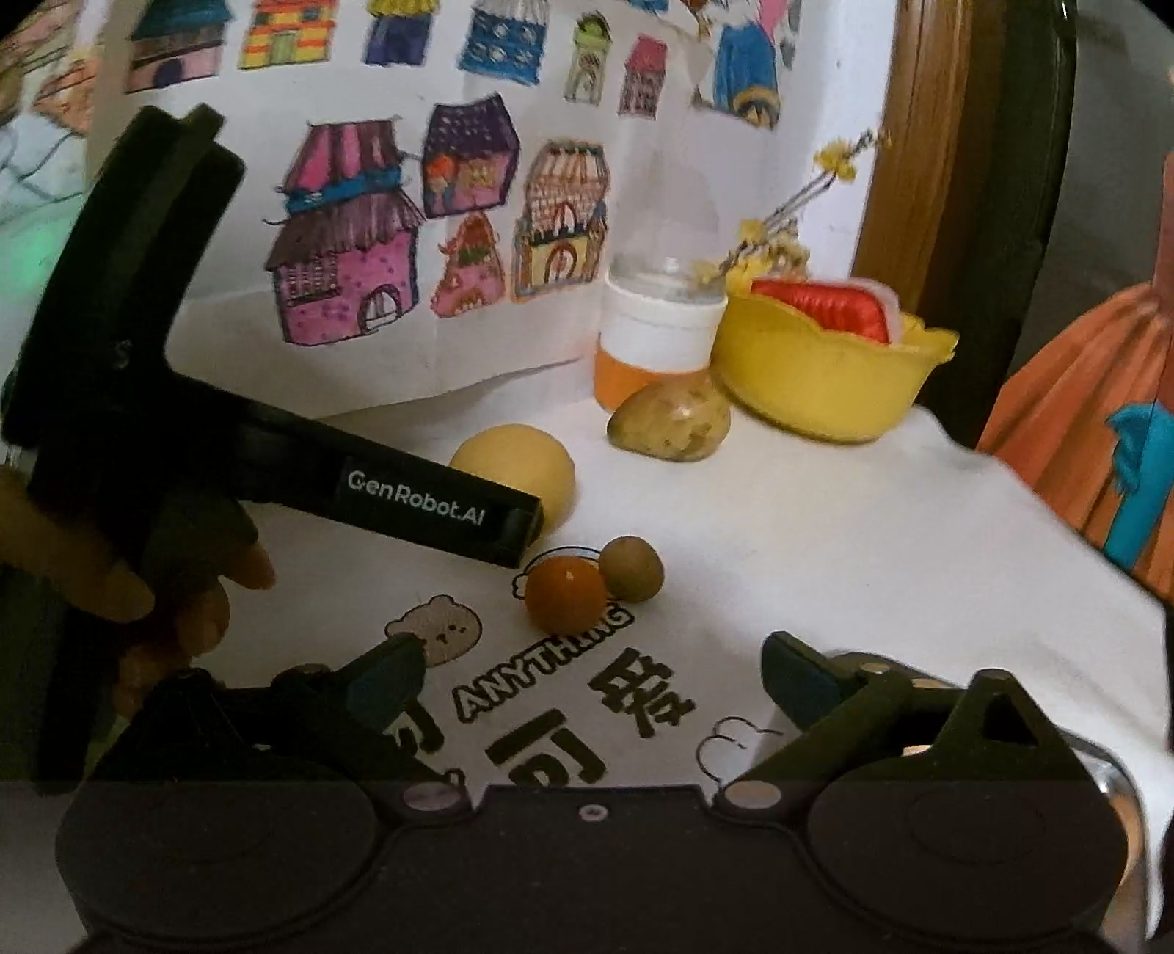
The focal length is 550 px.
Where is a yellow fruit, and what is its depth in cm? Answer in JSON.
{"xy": [523, 459], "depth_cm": 23.4}
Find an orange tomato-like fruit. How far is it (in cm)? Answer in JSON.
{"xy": [564, 588], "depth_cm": 21.0}
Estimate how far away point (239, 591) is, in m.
0.205
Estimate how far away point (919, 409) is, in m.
0.470
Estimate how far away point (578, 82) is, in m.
0.250
